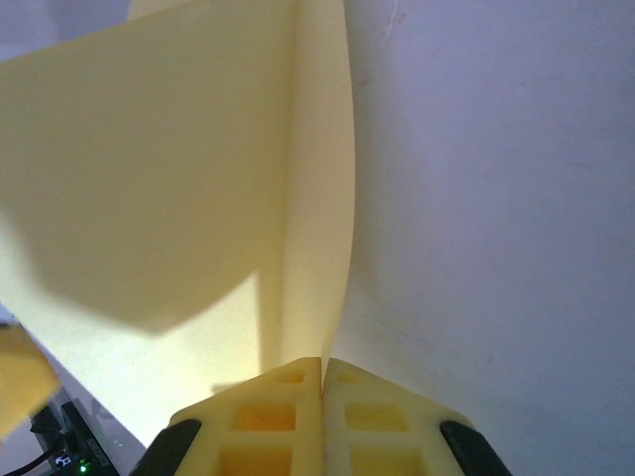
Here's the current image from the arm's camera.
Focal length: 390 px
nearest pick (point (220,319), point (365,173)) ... Point (365,173).
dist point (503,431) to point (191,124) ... 95 millimetres.
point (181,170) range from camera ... 98 millimetres.
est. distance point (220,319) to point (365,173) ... 62 millimetres.
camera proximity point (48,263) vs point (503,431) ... Point (503,431).
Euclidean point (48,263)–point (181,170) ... 46 millimetres.
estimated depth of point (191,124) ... 94 millimetres.
